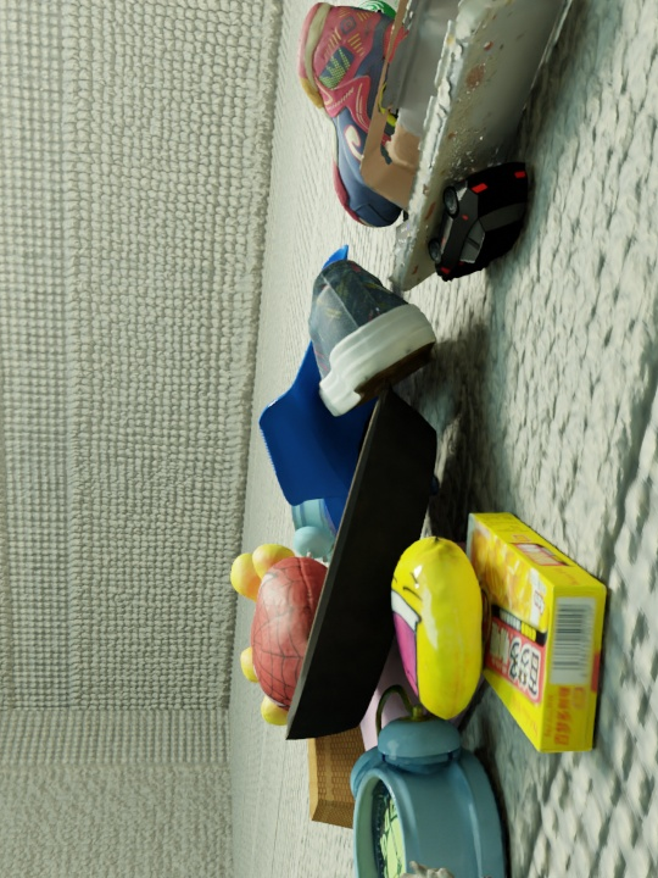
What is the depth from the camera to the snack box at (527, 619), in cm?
54.6
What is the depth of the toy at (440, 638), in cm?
57.4
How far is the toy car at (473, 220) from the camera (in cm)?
63.2
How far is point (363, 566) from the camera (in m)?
0.750
